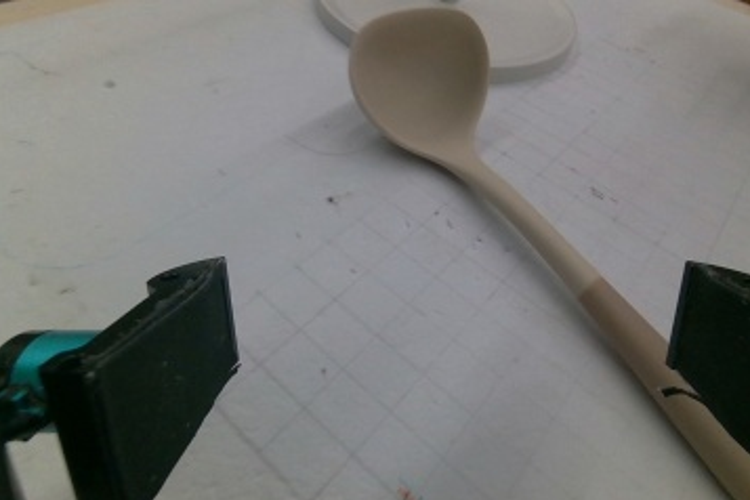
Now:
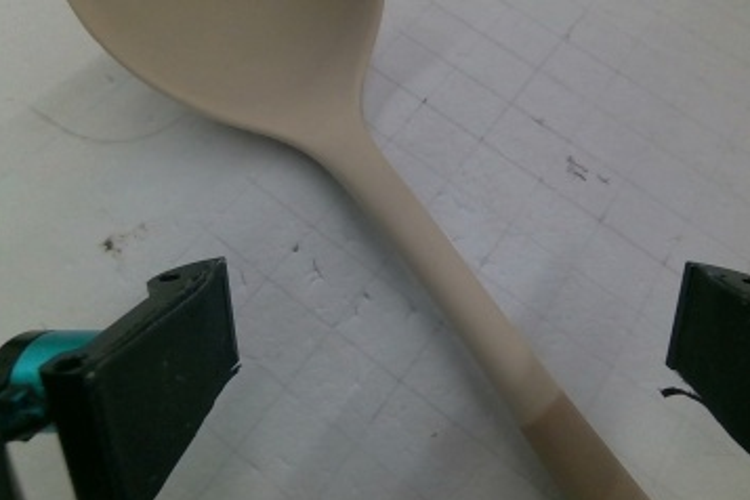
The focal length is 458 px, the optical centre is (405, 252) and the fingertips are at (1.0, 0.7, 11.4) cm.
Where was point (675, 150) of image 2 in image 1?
[656, 190]
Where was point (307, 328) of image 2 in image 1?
[446, 250]
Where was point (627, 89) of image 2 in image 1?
[623, 158]
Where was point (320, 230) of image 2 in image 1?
[450, 206]
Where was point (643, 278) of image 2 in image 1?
[645, 250]
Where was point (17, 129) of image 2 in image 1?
[278, 143]
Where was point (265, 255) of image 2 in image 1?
[420, 214]
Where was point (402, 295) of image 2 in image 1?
[500, 242]
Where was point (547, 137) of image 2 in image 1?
[578, 177]
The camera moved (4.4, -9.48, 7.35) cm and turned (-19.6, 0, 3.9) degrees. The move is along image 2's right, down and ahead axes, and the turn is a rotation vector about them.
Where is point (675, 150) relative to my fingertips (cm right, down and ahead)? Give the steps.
In image 1: (656, 190)
Lens distortion: small
Without the rotation = (656, 190) rotated by (19.6, 0, -3.9) degrees = (676, -5)
Parallax in y = -5 − 150 = -155 px
Pixels from centre = -5 − 252 = -257 px
Depth = (focal length × move down − pixels from centre × move ahead) / parallax = (458 × (-9.48) − (-257) × 7.35) / (-155) = (-4341.84 − (-1888.95)) / (-155) = -2452.89 / (-155) = 15.8 cm
Right of the camera = (x − centre x) × depth / focal length = (675 − 405) × 15.8 / 458 = 9.3 cm
Down from the camera = (y − centre y) × depth / focal length = (150 − 252) × 15.8 / 458 = -3.5 cm
Offset = (right, down, depth) − fingertips = (9.3, -3.5, 15.8) − (1.0, 0.7, 11.4) = (8.3, -4.2, 4.4) cm
Between the fingers? no
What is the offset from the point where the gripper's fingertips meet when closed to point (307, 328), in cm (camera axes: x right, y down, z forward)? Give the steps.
In image 1: (446, 250)
Lens distortion: small
Without the rotation = (446, 250) rotated by (19.6, 0, -3.9) degrees = (443, 84)
Parallax in y = 84 − 328 = -244 px
Pixels from centre = 84 − 252 = -168 px
Depth = (focal length × move down − pixels from centre × move ahead) / parallax = (458 × (-9.48) − (-168) × 7.35) / (-244) = (-4341.84 − (-1234.8)) / (-244) = -3107.04 / (-244) = 12.7 cm
Right of the camera = (x − centre x) × depth / focal length = (307 − 405) × 12.7 / 458 = -2.7 cm
Down from the camera = (y − centre y) × depth / focal length = (328 − 252) × 12.7 / 458 = 2.1 cm
Offset = (right, down, depth) − fingertips = (-2.7, 2.1, 12.7) − (1.0, 0.7, 11.4) = (-3.7, 1.4, 1.3) cm
Between the fingers? maybe
